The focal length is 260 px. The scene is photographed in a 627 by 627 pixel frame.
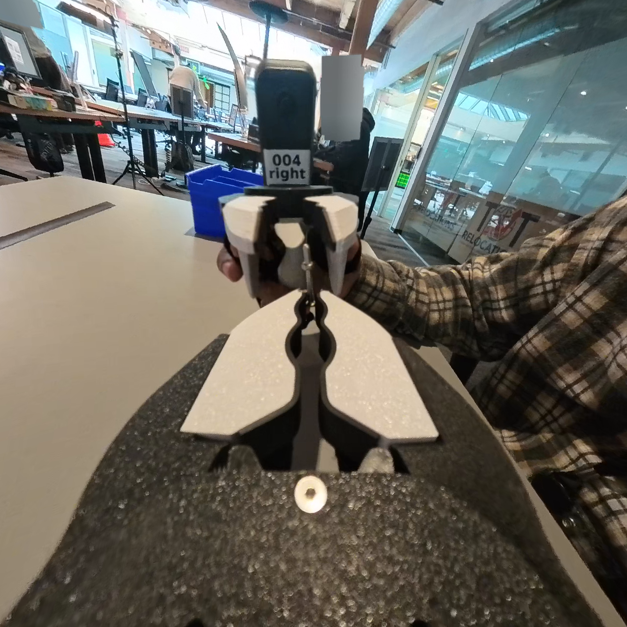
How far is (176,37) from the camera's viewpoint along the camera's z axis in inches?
196.83

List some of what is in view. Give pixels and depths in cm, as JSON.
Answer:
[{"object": "pale grey matte worktop", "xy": [102, 305], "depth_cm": 28.7}, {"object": "blue plastic bin", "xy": [207, 203], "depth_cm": 47.5}, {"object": "small metal nut", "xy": [306, 268], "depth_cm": 12.9}]

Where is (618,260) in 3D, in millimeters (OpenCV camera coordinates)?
(308, -54, 266)

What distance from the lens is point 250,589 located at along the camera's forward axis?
3.9 cm

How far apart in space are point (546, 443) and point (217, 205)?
23.03 inches

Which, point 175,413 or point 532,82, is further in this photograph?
point 532,82

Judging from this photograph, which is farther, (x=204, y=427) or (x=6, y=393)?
(x=6, y=393)

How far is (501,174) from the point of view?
2452 mm

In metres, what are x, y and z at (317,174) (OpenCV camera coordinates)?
(0.026, -0.897, 1.694)

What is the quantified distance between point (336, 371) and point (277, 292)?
135 mm

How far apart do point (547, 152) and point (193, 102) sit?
3760 millimetres

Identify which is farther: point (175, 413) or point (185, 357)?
point (185, 357)

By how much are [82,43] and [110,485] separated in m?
6.780

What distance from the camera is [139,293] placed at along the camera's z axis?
12.52 inches

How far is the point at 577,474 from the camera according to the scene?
0.245m

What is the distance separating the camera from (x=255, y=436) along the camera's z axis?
65mm

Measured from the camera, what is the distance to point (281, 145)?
0.701 ft

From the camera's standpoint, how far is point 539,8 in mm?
2267
